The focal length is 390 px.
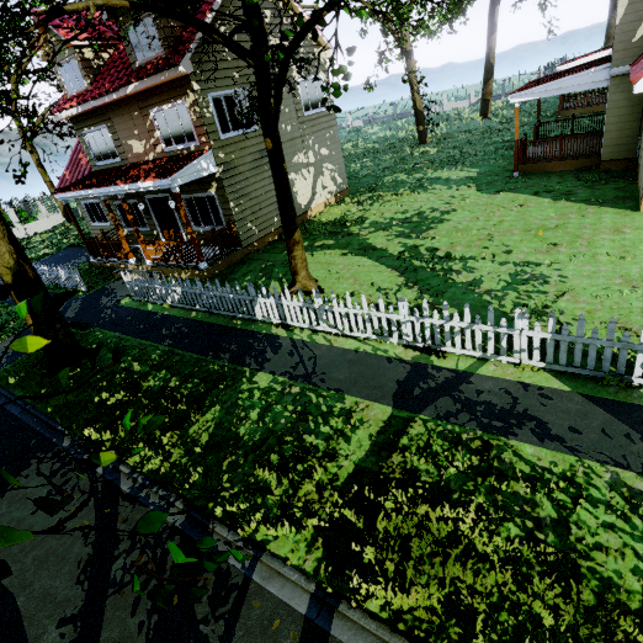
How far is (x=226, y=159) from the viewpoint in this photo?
13.3 meters

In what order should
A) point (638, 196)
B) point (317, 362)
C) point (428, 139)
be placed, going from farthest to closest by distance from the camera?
1. point (428, 139)
2. point (638, 196)
3. point (317, 362)

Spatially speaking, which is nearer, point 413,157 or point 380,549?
point 380,549

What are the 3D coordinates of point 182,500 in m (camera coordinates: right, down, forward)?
(-2.07, 2.64, 5.97)

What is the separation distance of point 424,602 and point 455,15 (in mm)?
12630

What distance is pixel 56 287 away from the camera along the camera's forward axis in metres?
16.7

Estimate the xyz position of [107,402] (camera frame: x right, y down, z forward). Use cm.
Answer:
(-459, 170, 848)

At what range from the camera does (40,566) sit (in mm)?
5570

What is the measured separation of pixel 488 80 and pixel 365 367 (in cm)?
3345

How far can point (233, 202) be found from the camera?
13823 millimetres

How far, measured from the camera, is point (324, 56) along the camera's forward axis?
16.9 m

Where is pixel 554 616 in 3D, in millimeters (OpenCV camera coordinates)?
(2222, 2796, 3936)

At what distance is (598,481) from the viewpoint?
192 inches

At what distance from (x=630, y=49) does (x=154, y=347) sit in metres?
17.5

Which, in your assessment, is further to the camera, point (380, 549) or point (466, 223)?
point (466, 223)

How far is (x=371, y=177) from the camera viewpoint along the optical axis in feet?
73.5

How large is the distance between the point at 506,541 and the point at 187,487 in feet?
14.6

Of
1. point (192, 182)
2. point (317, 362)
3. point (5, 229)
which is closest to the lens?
point (317, 362)

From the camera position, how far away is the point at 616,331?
6917 millimetres

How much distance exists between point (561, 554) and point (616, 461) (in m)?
1.56

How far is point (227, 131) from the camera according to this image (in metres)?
13.2

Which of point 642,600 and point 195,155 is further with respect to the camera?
point 195,155

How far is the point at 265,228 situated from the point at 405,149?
17440 mm
